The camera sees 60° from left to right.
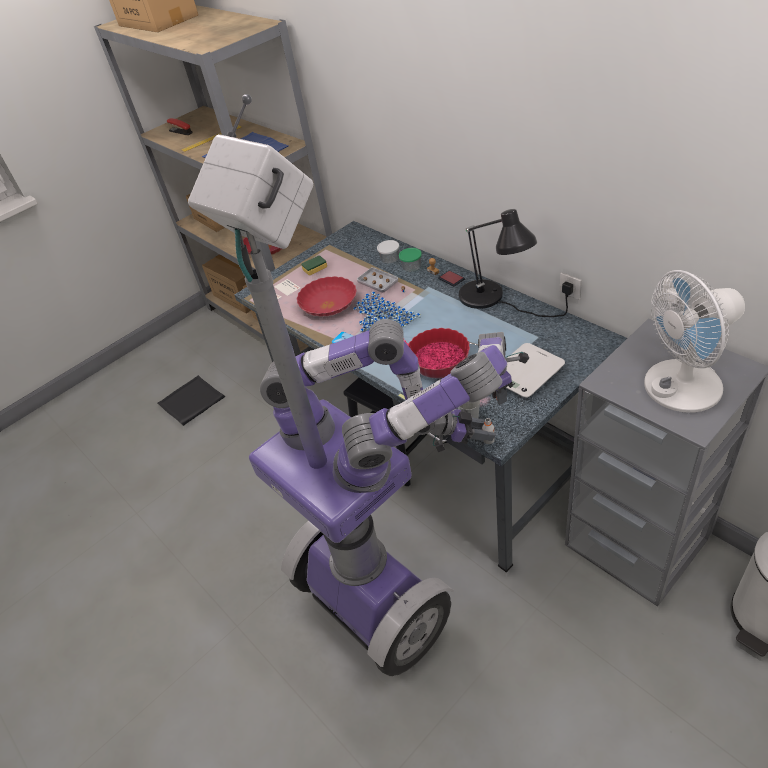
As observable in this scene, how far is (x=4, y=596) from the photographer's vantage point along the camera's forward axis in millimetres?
2796

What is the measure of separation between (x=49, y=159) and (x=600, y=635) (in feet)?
10.30

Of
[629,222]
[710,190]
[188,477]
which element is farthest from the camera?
[188,477]

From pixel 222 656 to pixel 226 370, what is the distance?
1.61m

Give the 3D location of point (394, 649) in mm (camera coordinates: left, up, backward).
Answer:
(-34, -855, -2152)

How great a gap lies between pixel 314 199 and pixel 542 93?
59.77 inches

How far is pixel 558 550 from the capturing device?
259.5 centimetres

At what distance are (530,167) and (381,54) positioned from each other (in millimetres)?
706

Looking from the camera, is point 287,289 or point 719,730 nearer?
point 719,730

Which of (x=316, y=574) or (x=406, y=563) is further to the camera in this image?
(x=406, y=563)

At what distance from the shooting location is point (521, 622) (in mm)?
2410

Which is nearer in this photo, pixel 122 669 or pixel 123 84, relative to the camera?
pixel 122 669

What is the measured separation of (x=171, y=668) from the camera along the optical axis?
8.099 feet

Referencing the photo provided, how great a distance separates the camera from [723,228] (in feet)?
6.01

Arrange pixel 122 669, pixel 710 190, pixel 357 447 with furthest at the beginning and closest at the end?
pixel 122 669 → pixel 710 190 → pixel 357 447

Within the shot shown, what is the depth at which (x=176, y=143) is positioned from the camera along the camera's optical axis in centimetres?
318.5

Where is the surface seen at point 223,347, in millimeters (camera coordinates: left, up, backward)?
(911, 207, -3792)

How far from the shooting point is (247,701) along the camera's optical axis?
2343 millimetres

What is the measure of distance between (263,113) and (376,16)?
1.02 metres

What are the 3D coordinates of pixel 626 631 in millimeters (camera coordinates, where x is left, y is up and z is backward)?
(-847, -865, -2336)

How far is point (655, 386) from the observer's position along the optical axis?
190.6 centimetres

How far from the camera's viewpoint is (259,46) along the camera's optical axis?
2892 mm

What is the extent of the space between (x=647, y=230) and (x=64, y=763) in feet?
8.49
